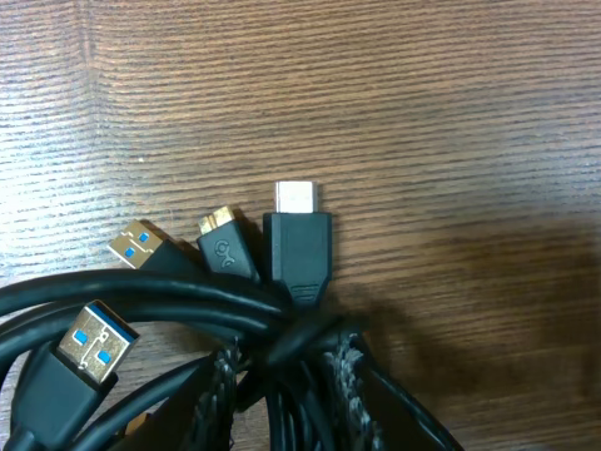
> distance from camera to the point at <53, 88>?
12.5 cm
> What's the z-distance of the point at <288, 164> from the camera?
13.3 cm
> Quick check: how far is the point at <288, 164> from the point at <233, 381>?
6.9 cm
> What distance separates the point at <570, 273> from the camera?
14.3 cm
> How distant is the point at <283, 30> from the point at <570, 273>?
12.8 cm
